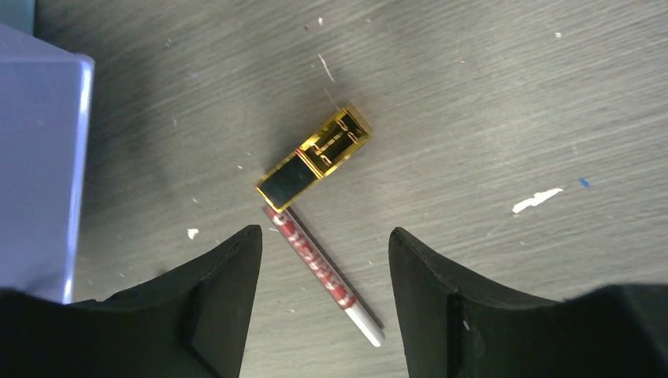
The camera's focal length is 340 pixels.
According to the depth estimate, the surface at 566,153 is 19.4 cm from the camera.
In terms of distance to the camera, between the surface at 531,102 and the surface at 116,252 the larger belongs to the surface at 116,252.
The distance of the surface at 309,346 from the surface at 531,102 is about 23.5 cm.
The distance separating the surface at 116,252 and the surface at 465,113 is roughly 27.6 cm.
